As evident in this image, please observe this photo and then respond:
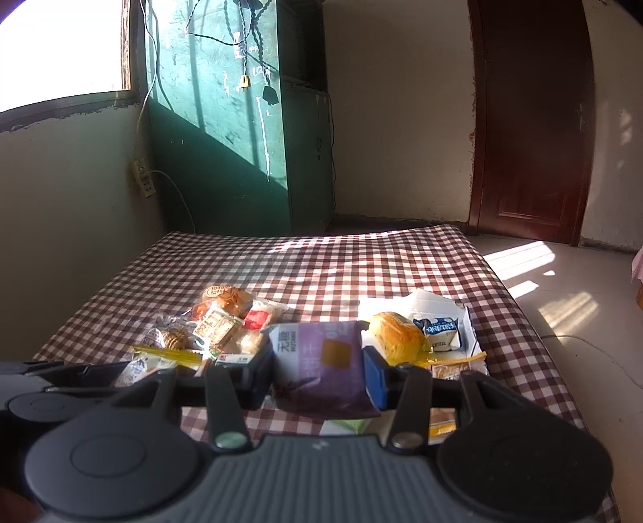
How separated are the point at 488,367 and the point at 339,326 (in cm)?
30.7

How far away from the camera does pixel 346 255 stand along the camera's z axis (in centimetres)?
64.1

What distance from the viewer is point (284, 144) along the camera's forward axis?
0.903 meters

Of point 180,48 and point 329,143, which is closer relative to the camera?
point 180,48

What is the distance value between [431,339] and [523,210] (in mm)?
1745

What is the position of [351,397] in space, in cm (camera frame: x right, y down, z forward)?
(1.3, 4.9, 11.9)

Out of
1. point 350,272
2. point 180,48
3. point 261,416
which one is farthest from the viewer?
point 180,48

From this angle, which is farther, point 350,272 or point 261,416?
point 350,272

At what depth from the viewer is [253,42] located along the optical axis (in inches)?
28.34

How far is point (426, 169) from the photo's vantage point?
158.9cm

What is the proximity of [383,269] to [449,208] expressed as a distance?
1358mm

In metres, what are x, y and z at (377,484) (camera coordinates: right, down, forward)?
(0.010, 0.036, 0.044)

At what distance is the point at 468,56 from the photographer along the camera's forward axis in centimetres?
116.8

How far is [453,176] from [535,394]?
1.591m

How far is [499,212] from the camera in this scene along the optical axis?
5.300 feet

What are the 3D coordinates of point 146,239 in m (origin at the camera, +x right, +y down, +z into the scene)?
(-0.704, -0.171, 1.057)

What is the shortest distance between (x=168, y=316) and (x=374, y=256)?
423 millimetres

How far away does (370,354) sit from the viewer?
12.4 centimetres

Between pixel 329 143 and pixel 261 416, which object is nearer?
pixel 261 416

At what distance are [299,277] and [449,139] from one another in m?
1.429

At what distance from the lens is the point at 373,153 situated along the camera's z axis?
1591mm

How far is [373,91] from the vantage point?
55.08 inches

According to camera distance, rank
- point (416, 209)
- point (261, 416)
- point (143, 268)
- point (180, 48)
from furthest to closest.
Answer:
point (416, 209) → point (180, 48) → point (143, 268) → point (261, 416)
